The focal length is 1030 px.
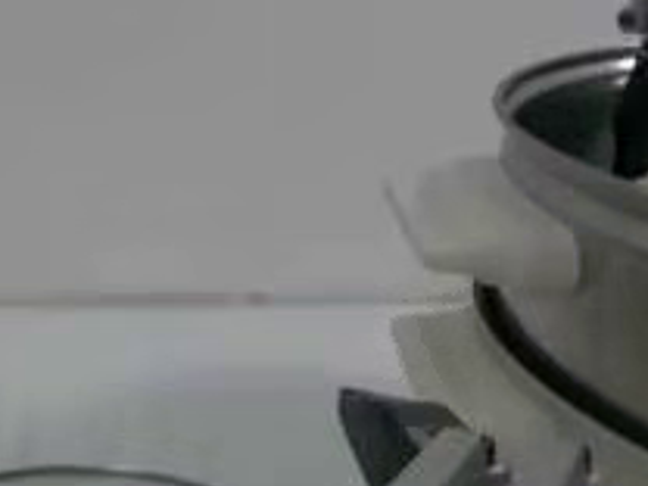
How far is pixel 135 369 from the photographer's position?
635 mm

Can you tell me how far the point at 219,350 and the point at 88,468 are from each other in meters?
0.157

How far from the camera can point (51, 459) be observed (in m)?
0.540

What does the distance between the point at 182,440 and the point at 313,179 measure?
0.725 feet

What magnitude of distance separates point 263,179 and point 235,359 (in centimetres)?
12.8

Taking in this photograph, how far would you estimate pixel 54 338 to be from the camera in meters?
0.667

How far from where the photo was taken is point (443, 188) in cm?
36.9

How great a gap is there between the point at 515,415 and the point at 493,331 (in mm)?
33

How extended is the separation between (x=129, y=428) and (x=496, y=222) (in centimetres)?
30.7

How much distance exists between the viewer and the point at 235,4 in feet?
2.168

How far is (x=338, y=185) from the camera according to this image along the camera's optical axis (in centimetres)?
71.9

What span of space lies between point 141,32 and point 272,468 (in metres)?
0.290

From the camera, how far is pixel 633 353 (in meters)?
0.316

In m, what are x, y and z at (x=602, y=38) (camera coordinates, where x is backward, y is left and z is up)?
(-0.711, -0.175, 0.133)

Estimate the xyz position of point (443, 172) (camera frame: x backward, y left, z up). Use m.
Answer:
(-0.381, -0.040, 0.025)

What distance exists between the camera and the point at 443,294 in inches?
29.86

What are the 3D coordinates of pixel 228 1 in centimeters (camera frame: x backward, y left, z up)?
(-66.0, 6.2, 15.6)

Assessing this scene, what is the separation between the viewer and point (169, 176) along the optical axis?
697 millimetres
